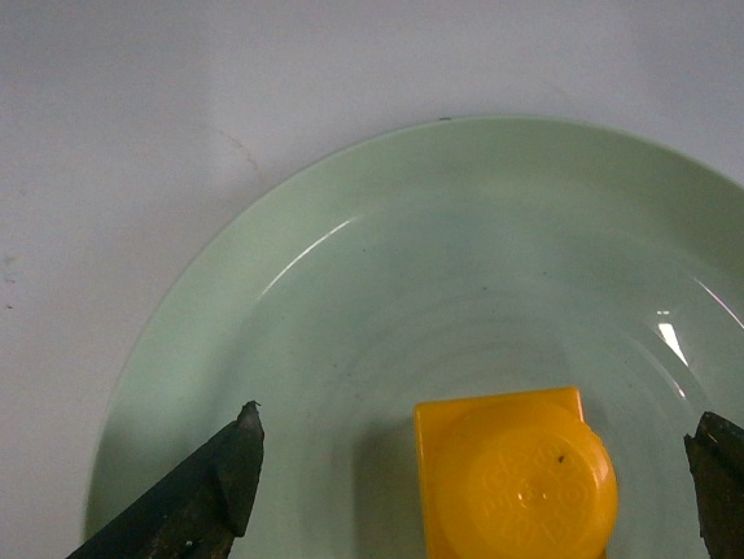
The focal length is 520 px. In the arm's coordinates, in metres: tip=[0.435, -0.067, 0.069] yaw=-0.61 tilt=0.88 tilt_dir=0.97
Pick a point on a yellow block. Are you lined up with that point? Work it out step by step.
Yellow block: pixel (519, 499)
Where the gripper would land if it went straight down: (471, 442)
Gap right in the picture ≈ 0.007 m
Gap up in the picture ≈ -0.011 m
Picture right, in the arm's axes = (cos(yaw), sin(yaw)) = (cos(-0.61), sin(-0.61)) = (0.820, -0.573)
Picture up, in the arm's axes = (-sin(yaw), cos(yaw)) = (0.573, 0.820)
Move = gap right × picture right + gap up × picture up = 0.007 × (0.820, -0.573) + (-0.011) × (0.573, 0.820) = (-0.001, -0.013) m
New position = tip + move = (0.435, -0.067) + (-0.001, -0.013) = (0.434, -0.080) m
Distance to move = √((-0.001)² + (-0.013)²) = 0.013 m
Lined up (within 0.02 m)? 0.013 < 0.02, so yes
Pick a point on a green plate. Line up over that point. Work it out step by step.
Green plate: pixel (323, 261)
Where the gripper would land if it went straight down: (471, 442)
Gap right in the picture ≈ -0.034 m
Gap up in the picture ≈ 0.048 m
Picture right, in the arm's axes = (cos(yaw), sin(yaw)) = (cos(-0.61), sin(-0.61)) = (0.820, -0.573)
Picture up, in the arm's axes = (-sin(yaw), cos(yaw)) = (0.573, 0.820)
Move = gap right × picture right + gap up × picture up = -0.034 × (0.820, -0.573) + 0.048 × (0.573, 0.820) = (0.000, 0.059) m
New position = tip + move = (0.435, -0.067) + (0.000, 0.059) = (0.435, -0.008) m
Distance to move = √(0.000² + 0.059²) = 0.059 m
Lined up before moving (within 0.02 m)? 0.059 ≥ 0.02, so no
